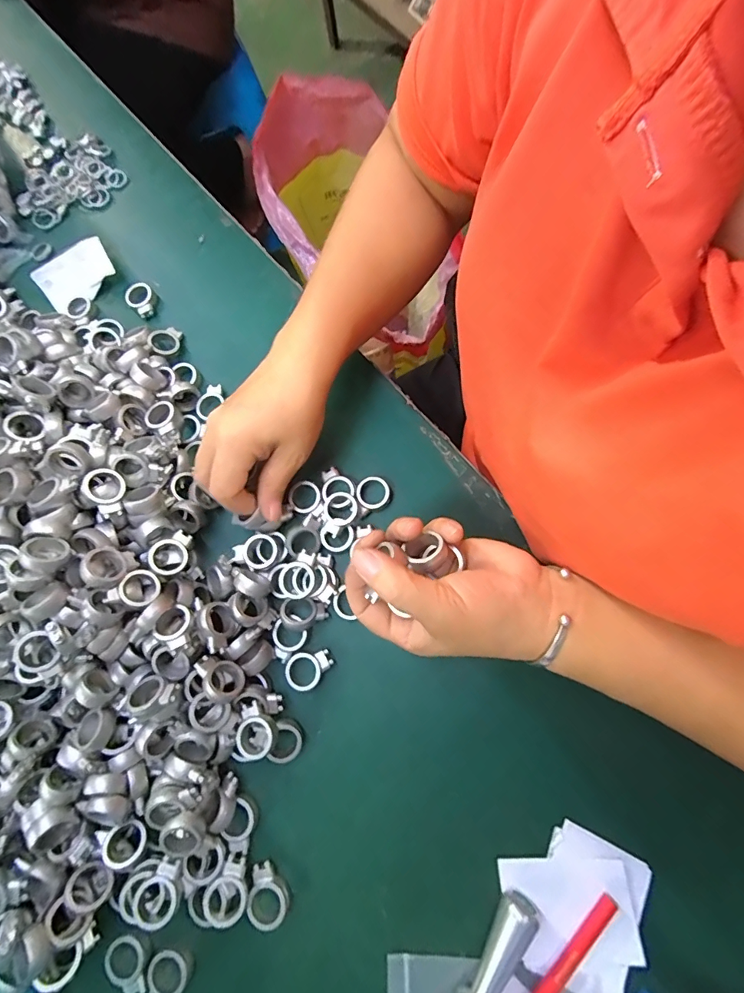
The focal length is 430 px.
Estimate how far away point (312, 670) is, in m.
0.304
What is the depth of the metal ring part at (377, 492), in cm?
33.2
